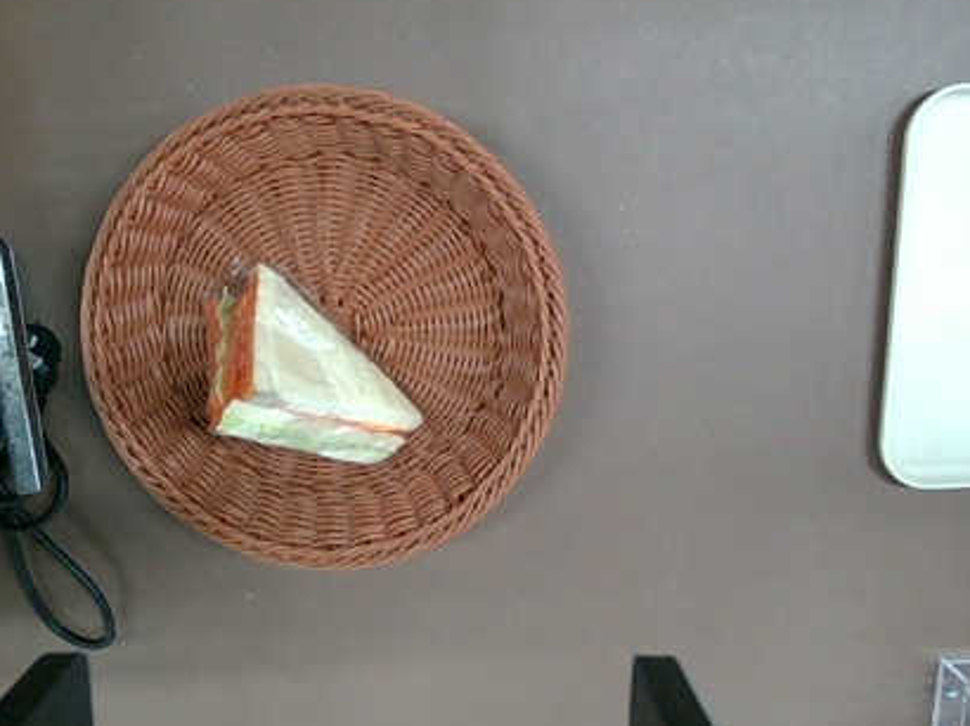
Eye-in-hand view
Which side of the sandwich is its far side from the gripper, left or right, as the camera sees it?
Left.
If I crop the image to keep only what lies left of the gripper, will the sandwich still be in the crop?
Yes.
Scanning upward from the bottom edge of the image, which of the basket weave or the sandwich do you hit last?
The basket weave.
